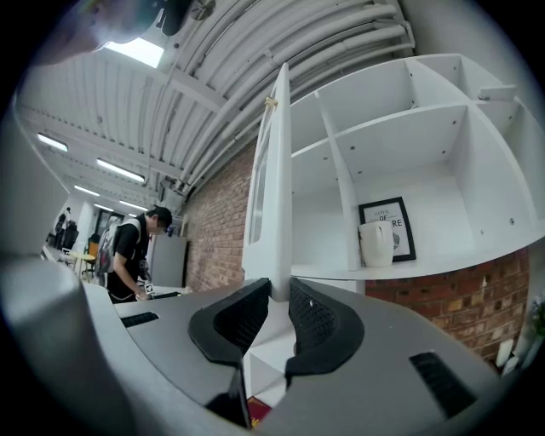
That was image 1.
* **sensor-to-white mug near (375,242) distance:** 21.4 cm
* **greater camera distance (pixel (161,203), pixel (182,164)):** Pixel (161,203)
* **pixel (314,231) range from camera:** 49.1 cm
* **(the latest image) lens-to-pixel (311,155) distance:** 34.6 cm
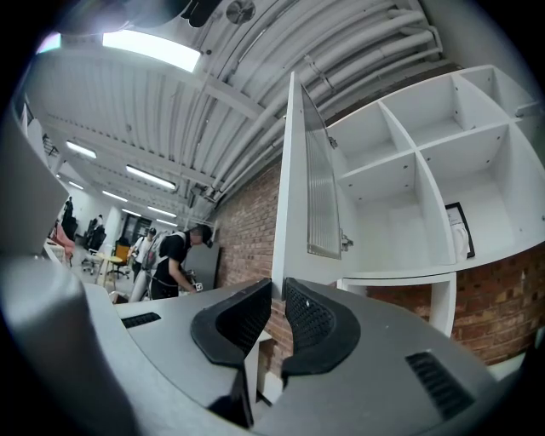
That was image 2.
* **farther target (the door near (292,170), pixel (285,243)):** The door near (292,170)
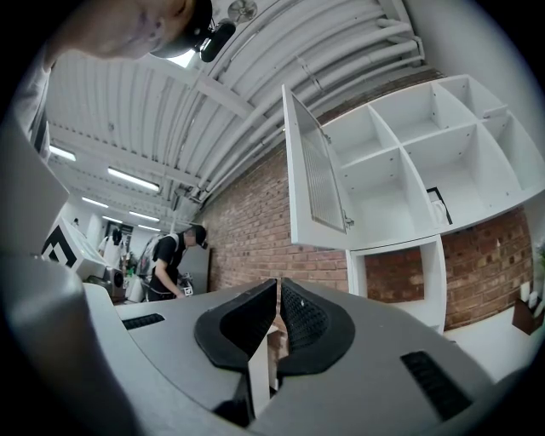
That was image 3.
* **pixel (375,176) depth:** 48.9 cm
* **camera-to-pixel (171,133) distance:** 144.5 cm
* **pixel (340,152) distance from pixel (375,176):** 32.4 cm
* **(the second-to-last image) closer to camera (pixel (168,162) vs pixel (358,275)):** Pixel (358,275)
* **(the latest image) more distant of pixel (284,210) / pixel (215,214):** Pixel (215,214)
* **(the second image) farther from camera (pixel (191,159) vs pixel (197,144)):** Pixel (191,159)
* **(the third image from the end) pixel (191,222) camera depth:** 215.8 cm
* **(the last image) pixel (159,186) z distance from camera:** 215.6 cm
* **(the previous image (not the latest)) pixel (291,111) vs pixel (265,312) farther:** Pixel (291,111)
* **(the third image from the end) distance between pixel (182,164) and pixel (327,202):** 293.4 cm
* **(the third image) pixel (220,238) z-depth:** 183.9 cm
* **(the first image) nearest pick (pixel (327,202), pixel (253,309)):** Pixel (253,309)
